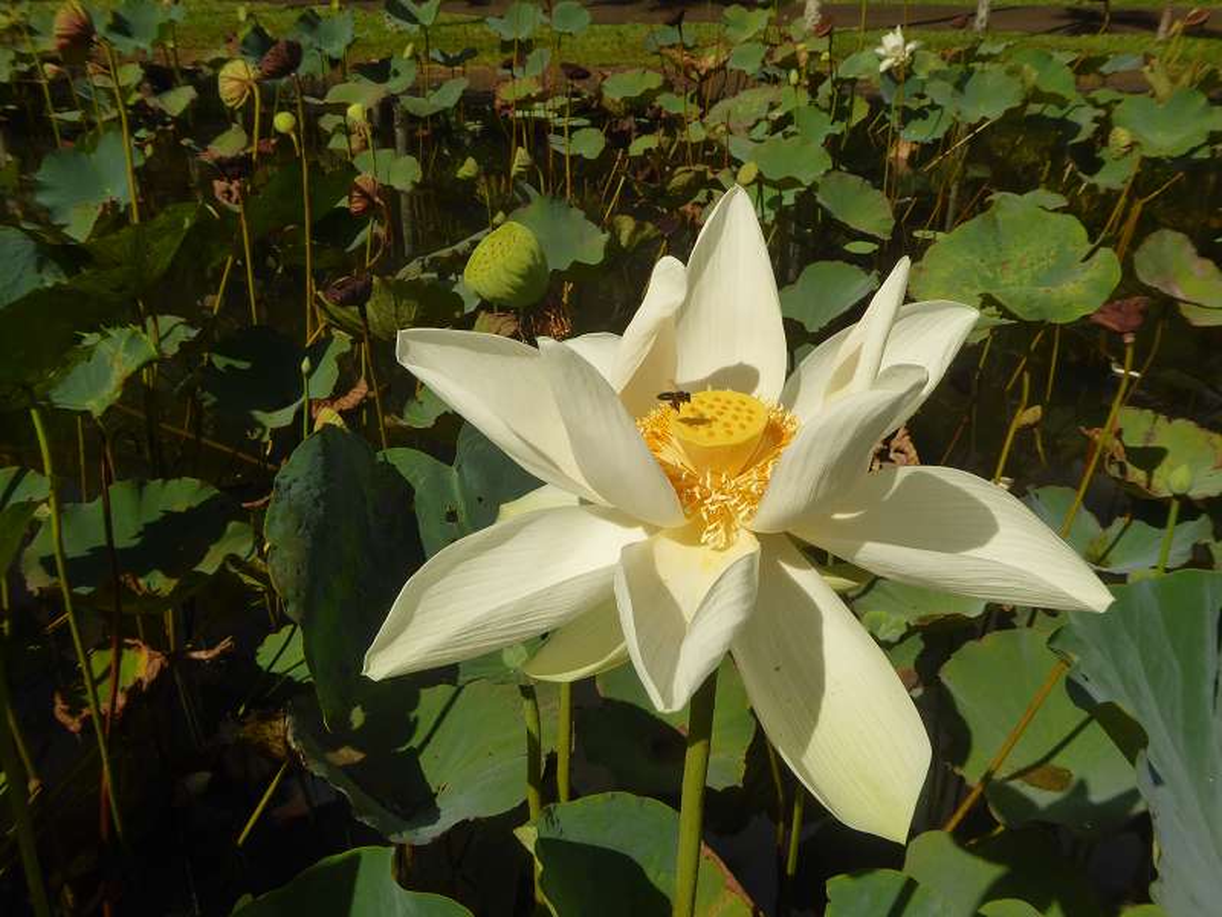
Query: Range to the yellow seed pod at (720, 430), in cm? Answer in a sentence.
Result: The yellow seed pod at (720, 430) sits 43.0 centimeters from the camera.
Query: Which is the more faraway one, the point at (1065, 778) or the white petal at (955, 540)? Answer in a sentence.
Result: Checking the point at (1065, 778) against the white petal at (955, 540), the farther from the camera turns out to be the point at (1065, 778).
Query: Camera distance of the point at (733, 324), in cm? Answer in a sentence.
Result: Looking through the camera, the point at (733, 324) is about 49.0 centimeters away.
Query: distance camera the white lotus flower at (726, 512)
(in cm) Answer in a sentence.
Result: The white lotus flower at (726, 512) appears at a camera distance of 42.9 centimeters.
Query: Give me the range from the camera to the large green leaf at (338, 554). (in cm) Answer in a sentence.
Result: From where the picture was taken, the large green leaf at (338, 554) is about 49.8 centimeters away.
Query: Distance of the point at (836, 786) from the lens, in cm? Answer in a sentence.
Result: From the viewpoint of this photo, the point at (836, 786) is 39.2 centimeters away.
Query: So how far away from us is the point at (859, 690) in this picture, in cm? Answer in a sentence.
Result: The distance between the lens and the point at (859, 690) is 39.9 centimeters.
